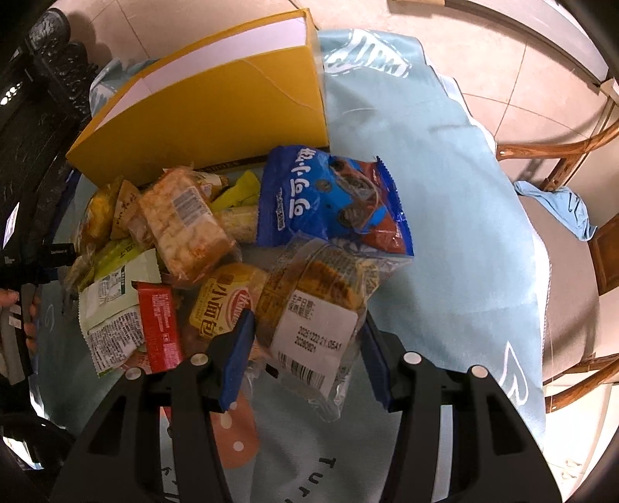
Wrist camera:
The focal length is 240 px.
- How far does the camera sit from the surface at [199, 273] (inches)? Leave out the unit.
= 5.7
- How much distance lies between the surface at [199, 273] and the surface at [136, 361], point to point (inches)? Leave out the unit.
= 3.9
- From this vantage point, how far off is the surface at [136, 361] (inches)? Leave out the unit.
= 5.5
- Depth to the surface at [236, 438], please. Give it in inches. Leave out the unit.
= 5.1
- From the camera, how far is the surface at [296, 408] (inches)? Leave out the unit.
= 5.3
